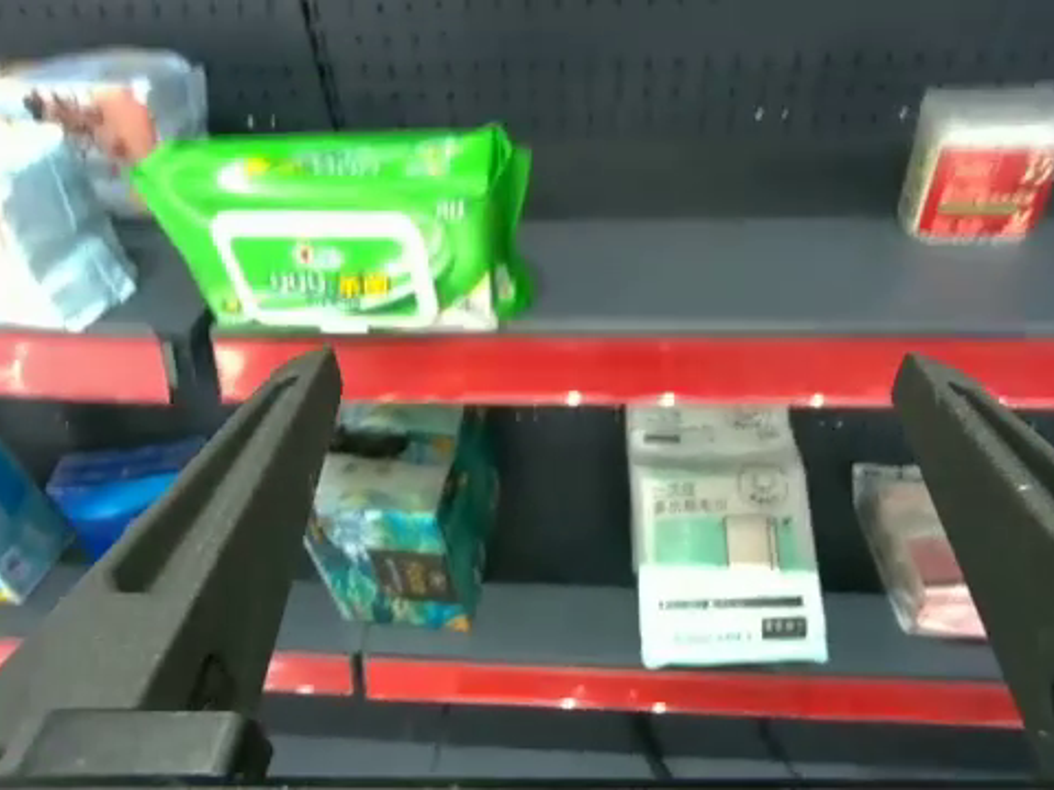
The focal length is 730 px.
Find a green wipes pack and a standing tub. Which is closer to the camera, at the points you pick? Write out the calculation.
Green wipes pack: pixel (339, 231), depth: about 37.9 cm
Standing tub: pixel (991, 165), depth: about 45.0 cm
Compare the depths: 37.9 < 45.0
Closer to the camera: green wipes pack
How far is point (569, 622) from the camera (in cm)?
76.2
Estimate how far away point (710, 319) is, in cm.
42.7
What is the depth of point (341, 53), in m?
0.645
